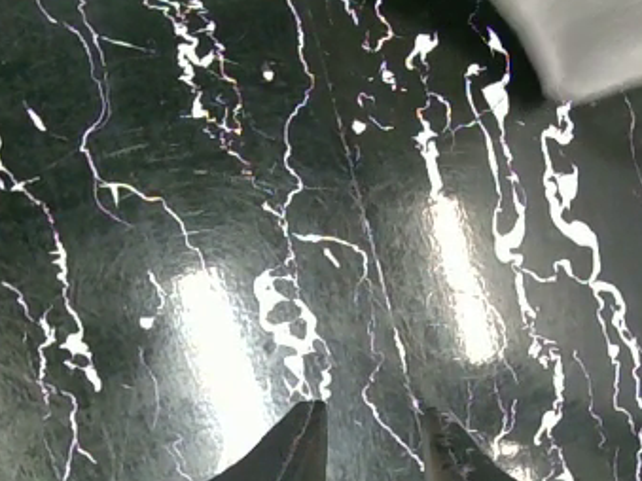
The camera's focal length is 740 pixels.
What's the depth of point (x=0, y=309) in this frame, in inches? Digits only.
12.4
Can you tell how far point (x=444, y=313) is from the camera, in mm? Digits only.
377
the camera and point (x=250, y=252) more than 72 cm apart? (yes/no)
No.
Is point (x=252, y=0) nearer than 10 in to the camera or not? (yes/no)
No.
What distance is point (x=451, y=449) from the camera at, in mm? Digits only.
113
